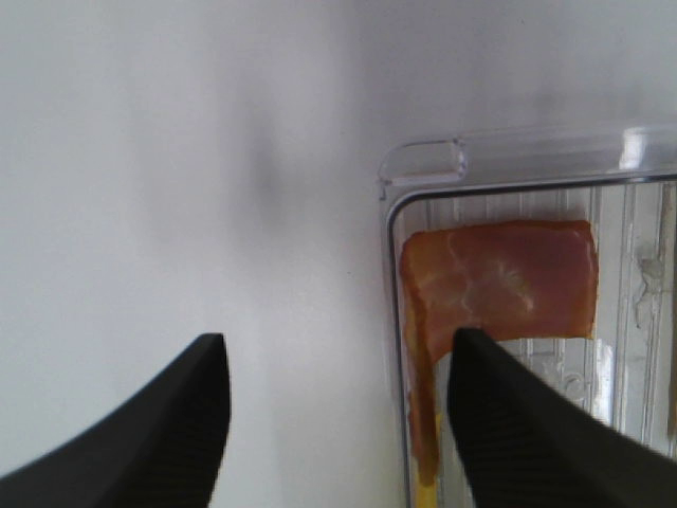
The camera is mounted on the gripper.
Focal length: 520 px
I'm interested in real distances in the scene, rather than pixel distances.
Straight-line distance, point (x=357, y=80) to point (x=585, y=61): 7.2 centimetres.
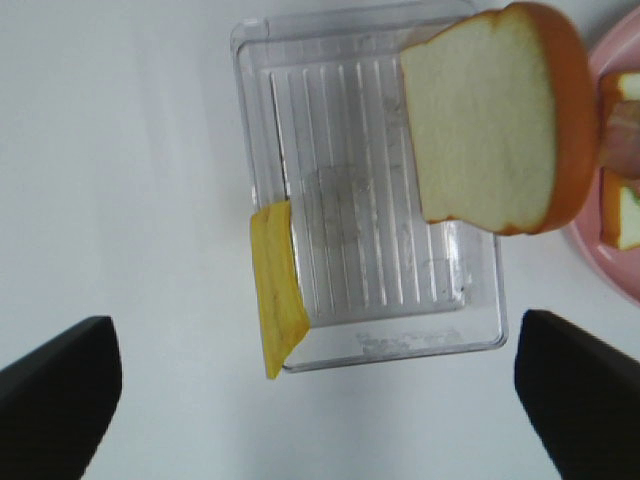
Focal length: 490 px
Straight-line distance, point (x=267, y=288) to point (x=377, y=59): 15.8 centimetres.
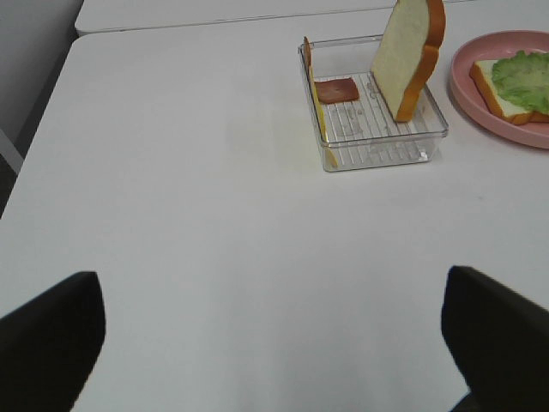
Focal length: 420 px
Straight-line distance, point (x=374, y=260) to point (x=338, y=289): 4.6 centimetres.
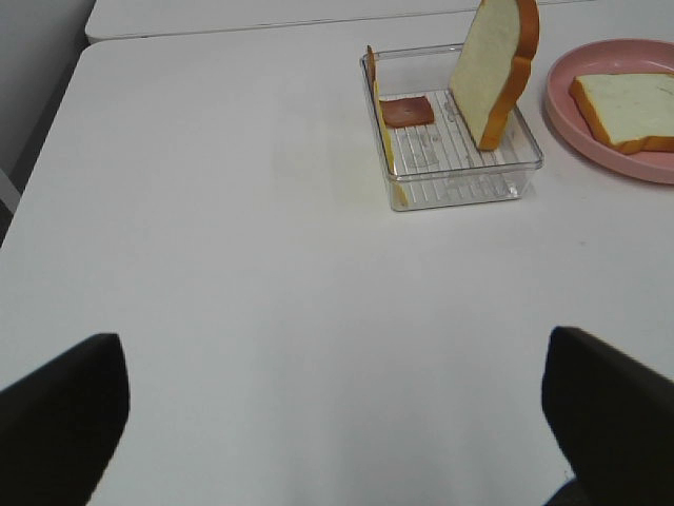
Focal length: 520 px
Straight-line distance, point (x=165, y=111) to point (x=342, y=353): 35.3 centimetres.
